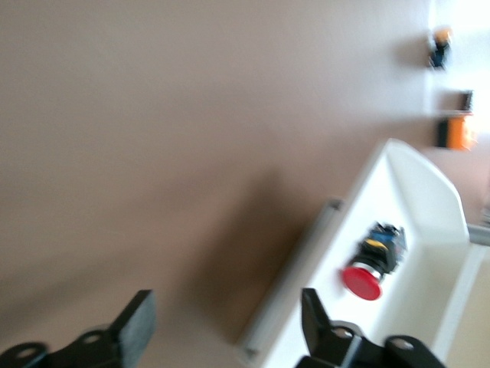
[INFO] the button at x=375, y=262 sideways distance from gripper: right by 13.5 cm
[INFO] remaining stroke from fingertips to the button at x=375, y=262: 12.2 cm
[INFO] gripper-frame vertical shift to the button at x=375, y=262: down by 2.2 cm
